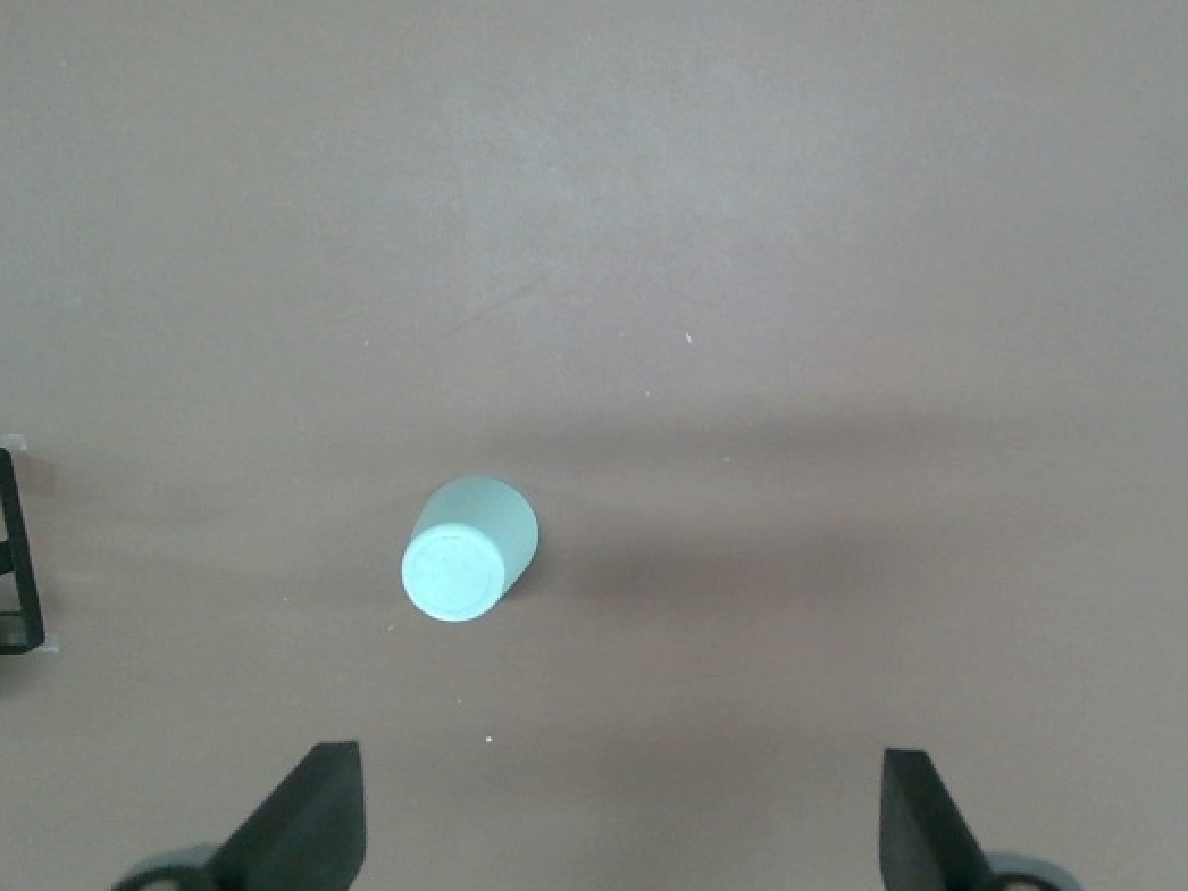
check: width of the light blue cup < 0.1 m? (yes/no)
yes
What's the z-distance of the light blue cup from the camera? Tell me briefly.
0.478 m from the camera.
